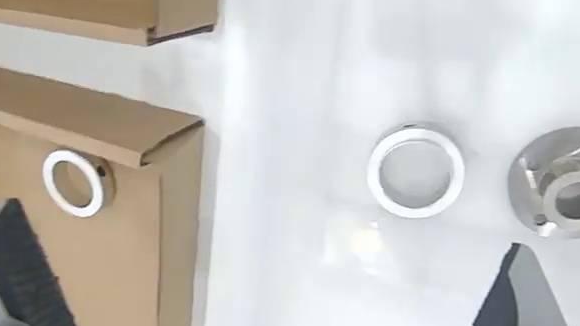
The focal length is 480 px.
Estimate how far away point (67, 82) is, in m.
0.31
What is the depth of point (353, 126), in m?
0.26
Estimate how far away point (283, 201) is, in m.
0.29
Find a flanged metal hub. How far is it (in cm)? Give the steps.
Position in the image: (575, 186)
Opposite edges: (573, 127), (573, 237)
Apparent size = 237 - 127 = 110 px
Real size: about 5.2 cm
Depth = focal length * real size / apparent size = 480 * 5.2 / 110 = 22.7 cm
